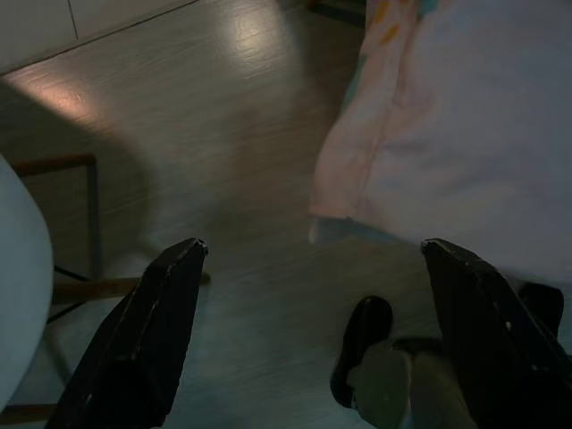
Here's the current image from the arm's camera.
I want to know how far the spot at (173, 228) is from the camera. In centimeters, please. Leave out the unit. 75.9
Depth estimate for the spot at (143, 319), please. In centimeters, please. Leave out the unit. 7.1
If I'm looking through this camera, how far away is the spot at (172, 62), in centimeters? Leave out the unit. 85.3
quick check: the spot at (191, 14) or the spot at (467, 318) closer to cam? spot at (467, 318)
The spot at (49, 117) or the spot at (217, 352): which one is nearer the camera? spot at (217, 352)
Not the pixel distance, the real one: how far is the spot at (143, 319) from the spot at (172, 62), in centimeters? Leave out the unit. 90.2
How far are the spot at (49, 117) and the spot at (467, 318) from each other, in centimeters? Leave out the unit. 101.7
